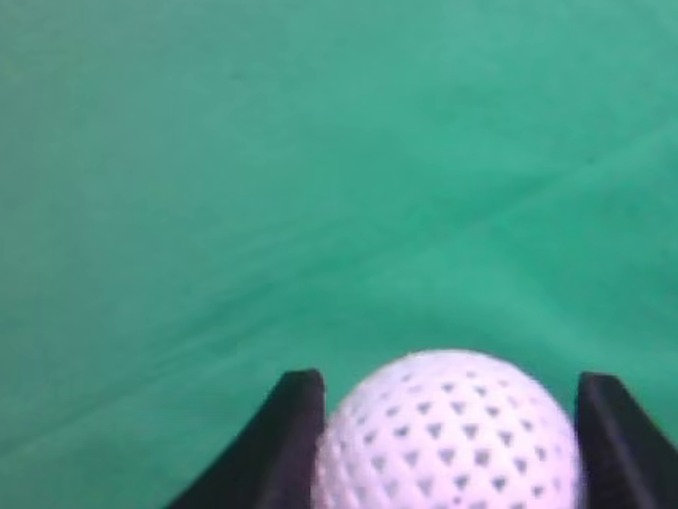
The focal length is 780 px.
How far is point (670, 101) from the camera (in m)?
0.207
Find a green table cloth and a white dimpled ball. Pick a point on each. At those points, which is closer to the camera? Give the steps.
Green table cloth: pixel (266, 126), depth ≈ 21.2 cm
White dimpled ball: pixel (449, 492), depth ≈ 9.2 cm
Comparison: 9.2 < 21.2
Answer: white dimpled ball
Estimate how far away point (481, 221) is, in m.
0.212
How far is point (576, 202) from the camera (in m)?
0.210
